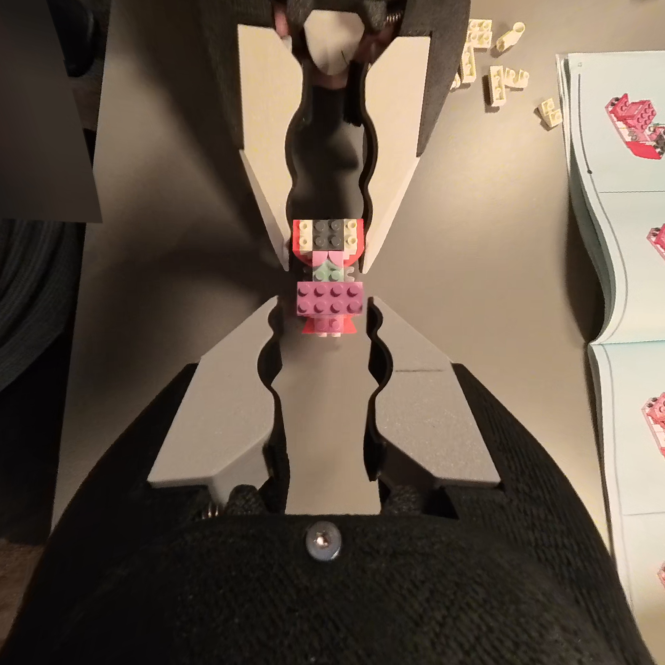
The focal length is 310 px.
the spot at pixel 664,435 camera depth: 0.189 m
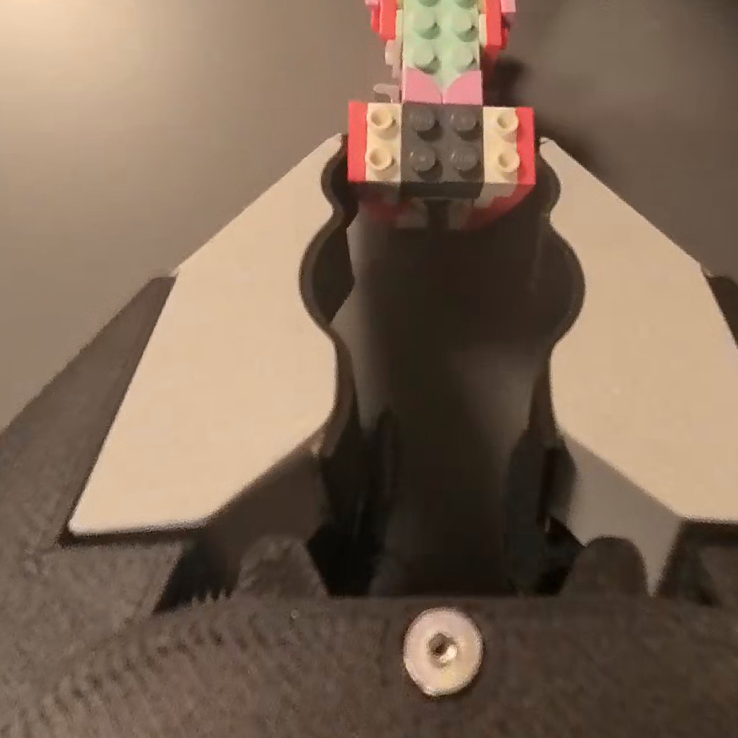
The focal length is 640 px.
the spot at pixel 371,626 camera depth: 0.058 m
